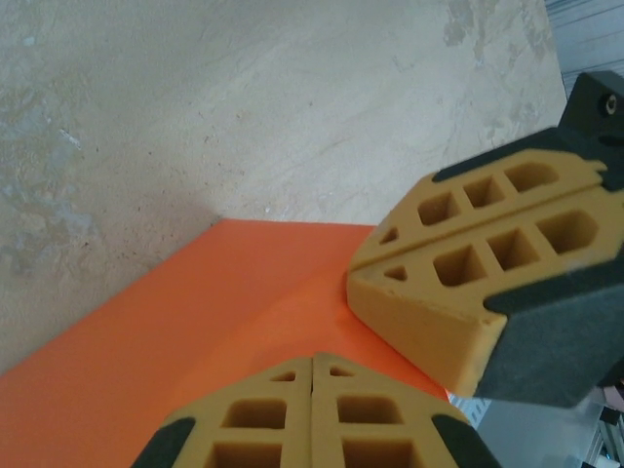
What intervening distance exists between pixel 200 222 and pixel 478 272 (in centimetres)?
18.3

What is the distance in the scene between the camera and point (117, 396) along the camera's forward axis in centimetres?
12.3

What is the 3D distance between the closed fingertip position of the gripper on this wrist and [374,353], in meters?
0.019

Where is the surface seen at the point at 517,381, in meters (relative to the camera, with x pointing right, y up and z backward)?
(0.051, -0.036, -0.091)

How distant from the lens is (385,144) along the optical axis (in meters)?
0.327

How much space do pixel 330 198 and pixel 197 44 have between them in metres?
0.139

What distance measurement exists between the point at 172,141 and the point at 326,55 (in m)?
0.136

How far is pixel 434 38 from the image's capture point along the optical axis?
35.5 cm

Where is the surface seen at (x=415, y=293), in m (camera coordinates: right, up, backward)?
(0.025, -0.014, -0.087)

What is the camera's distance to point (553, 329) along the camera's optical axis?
0.077 meters

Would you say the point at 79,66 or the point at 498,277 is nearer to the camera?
the point at 498,277

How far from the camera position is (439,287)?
0.086 m

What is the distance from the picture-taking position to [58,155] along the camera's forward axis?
0.190 meters

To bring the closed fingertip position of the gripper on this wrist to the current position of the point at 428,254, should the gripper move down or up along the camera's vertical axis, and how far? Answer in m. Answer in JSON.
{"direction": "up", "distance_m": 0.029}

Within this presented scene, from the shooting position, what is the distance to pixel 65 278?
19.6cm

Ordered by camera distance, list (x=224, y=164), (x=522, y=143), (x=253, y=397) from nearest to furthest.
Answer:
(x=253, y=397), (x=522, y=143), (x=224, y=164)

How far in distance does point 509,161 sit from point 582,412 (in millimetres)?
779

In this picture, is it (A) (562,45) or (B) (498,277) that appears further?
(A) (562,45)

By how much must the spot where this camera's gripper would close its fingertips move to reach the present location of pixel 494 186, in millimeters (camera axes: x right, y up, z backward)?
(48, 46, -5)

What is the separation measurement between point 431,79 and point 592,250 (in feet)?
1.057

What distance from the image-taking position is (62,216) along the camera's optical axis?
19.3cm

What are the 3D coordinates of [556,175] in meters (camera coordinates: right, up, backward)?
(0.061, 0.014, -0.092)

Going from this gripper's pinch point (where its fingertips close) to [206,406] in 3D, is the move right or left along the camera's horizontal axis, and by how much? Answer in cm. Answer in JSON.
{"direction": "left", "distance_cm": 1.9}

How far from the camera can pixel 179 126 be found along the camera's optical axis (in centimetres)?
22.4

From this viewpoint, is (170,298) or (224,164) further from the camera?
(224,164)

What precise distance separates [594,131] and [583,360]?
0.068 m

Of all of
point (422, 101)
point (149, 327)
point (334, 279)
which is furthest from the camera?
point (422, 101)
